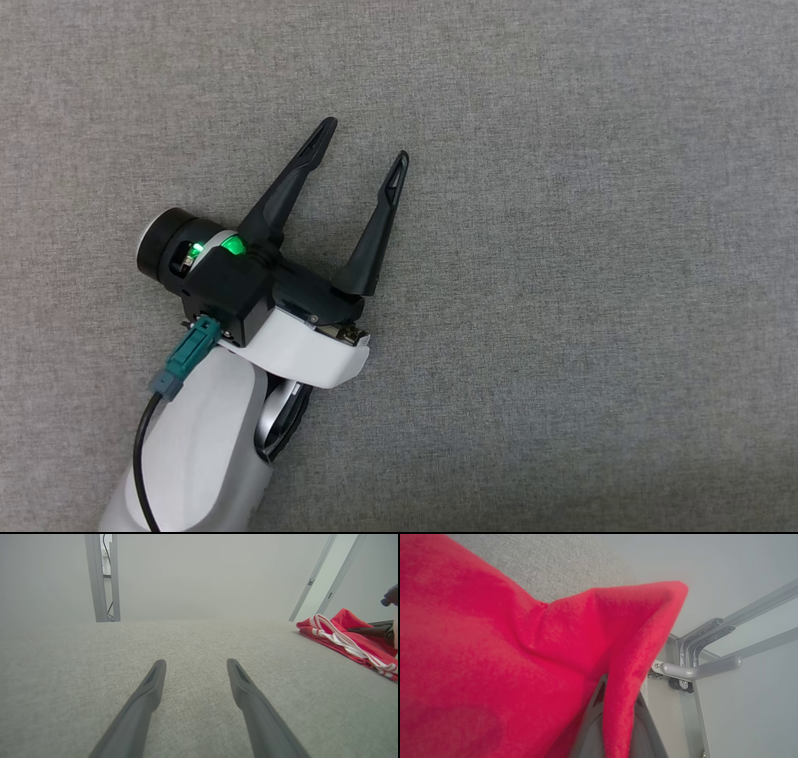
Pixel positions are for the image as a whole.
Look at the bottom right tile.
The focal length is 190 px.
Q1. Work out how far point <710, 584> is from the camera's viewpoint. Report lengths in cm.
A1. I'd say 52.3cm.

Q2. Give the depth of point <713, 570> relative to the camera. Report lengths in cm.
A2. Estimated at 48.8cm.

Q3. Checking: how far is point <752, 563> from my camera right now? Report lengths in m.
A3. 0.451m from the camera.

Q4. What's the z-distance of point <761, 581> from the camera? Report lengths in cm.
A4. The depth is 47.9cm.

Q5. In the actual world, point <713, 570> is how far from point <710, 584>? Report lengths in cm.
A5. Straight line: 4.6cm.

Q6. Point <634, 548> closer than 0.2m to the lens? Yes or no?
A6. no

